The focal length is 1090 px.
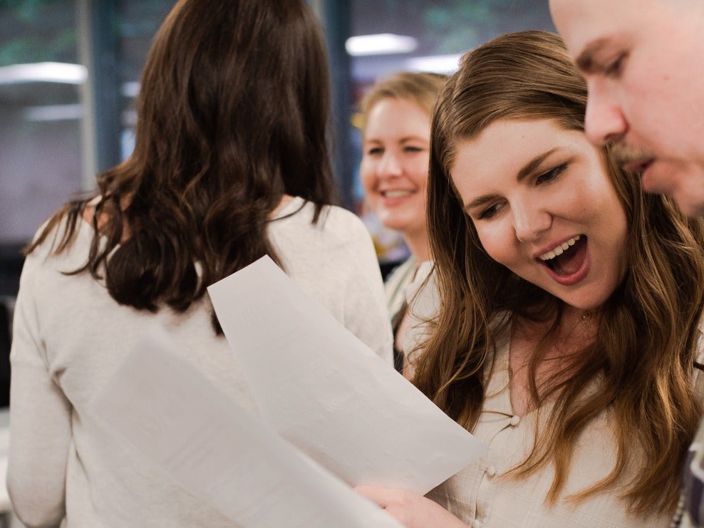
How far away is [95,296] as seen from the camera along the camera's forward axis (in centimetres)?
144

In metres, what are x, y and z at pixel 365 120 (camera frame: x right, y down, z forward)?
(0.04, -0.35, 2.72)

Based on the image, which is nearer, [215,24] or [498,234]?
[498,234]

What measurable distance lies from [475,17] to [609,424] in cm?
542

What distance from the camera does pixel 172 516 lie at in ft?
4.70

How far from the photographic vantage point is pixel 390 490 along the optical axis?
1076mm

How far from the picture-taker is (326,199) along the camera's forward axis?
5.19ft

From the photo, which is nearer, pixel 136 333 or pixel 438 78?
pixel 136 333

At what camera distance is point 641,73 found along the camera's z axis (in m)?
0.74

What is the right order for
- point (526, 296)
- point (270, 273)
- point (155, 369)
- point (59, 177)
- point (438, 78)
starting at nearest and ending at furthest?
point (155, 369)
point (270, 273)
point (526, 296)
point (438, 78)
point (59, 177)

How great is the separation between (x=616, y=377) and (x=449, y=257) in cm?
28

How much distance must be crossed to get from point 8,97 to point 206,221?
6.99m

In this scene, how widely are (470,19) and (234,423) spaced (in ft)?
19.2

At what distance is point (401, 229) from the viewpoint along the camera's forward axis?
265cm

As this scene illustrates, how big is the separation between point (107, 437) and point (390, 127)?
4.42 feet

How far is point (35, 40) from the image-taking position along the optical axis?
25.5 feet

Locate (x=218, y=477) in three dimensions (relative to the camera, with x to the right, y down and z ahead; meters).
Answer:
(-0.10, 0.15, 0.79)

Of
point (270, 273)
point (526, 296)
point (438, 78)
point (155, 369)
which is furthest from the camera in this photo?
point (438, 78)

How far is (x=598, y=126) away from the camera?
2.58 ft

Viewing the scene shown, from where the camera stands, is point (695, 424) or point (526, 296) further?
point (526, 296)

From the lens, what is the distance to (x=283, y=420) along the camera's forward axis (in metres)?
1.03

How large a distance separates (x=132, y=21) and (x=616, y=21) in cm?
703

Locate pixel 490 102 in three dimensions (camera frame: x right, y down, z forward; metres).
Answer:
(0.15, -0.18, 1.21)
